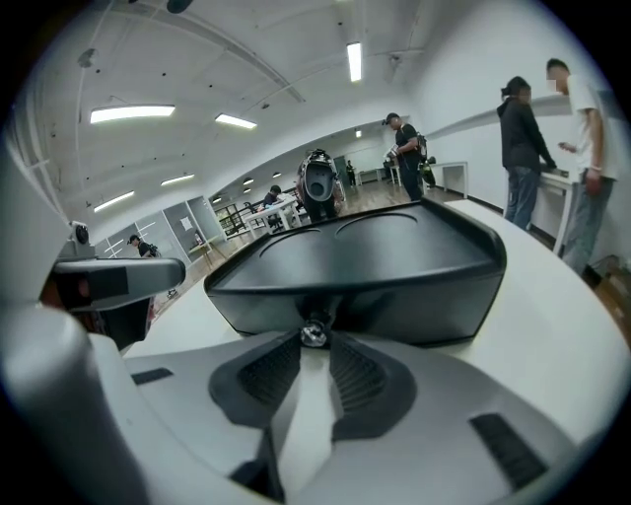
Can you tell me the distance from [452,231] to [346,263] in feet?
0.291

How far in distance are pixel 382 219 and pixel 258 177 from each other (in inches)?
219.19

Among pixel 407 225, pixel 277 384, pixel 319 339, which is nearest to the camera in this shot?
pixel 277 384

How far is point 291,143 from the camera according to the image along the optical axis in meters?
3.689

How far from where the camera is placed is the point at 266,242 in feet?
0.710

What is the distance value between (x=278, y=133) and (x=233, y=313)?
5017 millimetres

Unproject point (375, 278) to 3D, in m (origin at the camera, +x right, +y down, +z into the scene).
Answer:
(0.033, 0.013, 0.081)

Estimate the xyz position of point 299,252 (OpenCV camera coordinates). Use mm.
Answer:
(-17, -3, 144)

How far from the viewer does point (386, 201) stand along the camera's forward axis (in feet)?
10.616

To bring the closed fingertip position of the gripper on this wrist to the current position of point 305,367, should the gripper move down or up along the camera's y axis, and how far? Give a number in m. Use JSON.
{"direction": "down", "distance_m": 0.047}

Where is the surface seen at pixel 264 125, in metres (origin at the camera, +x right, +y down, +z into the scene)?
(-1.510, -3.747, 3.353)

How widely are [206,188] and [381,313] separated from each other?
652.7 centimetres

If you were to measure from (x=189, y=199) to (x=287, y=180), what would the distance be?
11.907ft

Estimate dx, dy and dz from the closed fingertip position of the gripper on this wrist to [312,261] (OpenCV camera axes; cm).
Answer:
(0.3, -4.8, 1.4)

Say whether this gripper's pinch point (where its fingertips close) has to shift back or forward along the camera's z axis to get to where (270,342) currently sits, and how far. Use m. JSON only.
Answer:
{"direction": "back", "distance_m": 0.028}

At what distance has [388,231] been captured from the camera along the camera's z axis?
0.404ft

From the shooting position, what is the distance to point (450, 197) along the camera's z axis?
87.25 inches

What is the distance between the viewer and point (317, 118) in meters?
3.233

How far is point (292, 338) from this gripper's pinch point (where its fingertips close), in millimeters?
19

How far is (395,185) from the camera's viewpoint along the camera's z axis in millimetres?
4371

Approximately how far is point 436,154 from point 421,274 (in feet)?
14.353

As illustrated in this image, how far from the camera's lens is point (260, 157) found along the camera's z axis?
3.904 meters

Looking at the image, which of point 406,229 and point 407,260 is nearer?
point 407,260

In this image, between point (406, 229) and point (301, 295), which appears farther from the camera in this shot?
point (406, 229)

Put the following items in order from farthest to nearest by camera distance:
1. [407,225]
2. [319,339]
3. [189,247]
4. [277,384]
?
[189,247], [407,225], [319,339], [277,384]

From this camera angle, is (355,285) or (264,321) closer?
(355,285)

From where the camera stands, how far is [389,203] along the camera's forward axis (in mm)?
3056
